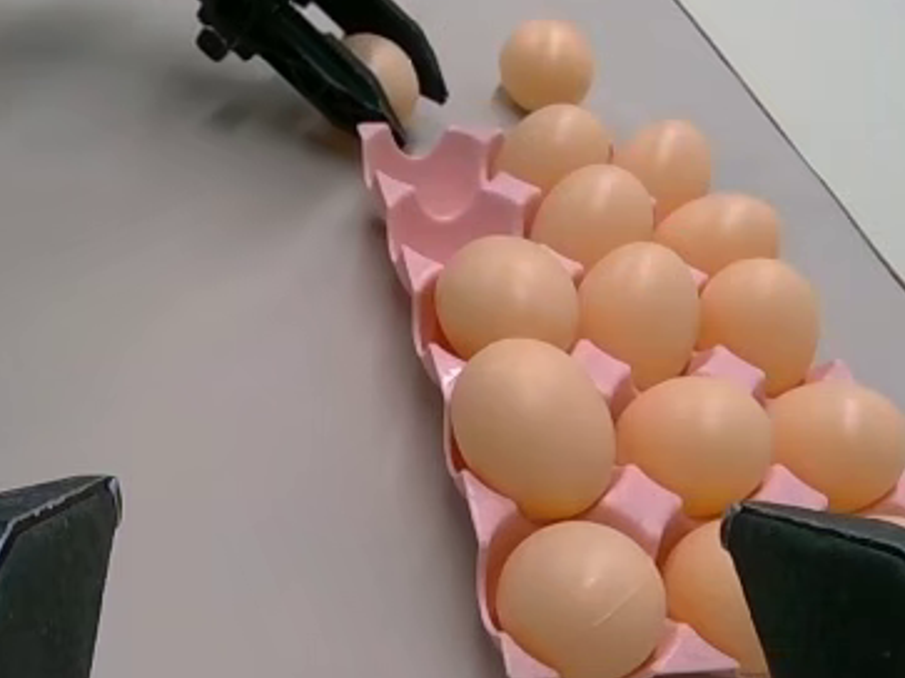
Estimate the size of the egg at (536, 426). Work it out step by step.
Real size ≈ 4.7 cm
Edges: (463, 369), (608, 482)
Apparent size = √((608 - 463)² + (482 - 369)²) = 184 px
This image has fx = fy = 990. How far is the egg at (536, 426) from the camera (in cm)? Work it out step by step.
Depth = focal length · real size / apparent size = 990 · 4.7 / 184 = 25.3 cm
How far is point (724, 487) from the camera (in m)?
0.259
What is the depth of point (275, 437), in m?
0.293
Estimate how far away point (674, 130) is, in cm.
37.3
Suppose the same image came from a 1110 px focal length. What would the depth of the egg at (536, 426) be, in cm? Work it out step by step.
Depth = focal length · real size / apparent size = 1110 · 4.7 / 184 = 28.4 cm
